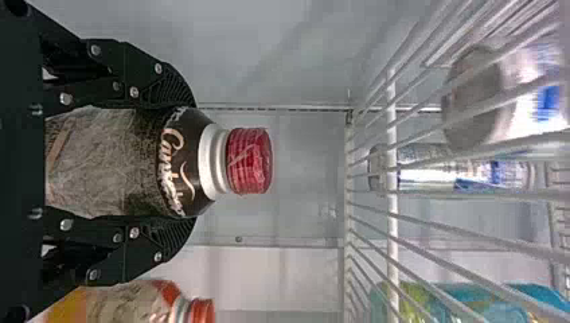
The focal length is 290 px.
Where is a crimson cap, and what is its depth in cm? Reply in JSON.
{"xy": [249, 162], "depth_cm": 14.5}
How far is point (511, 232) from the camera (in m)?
0.412
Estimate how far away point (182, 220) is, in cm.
16.2
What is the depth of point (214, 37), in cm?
22.1
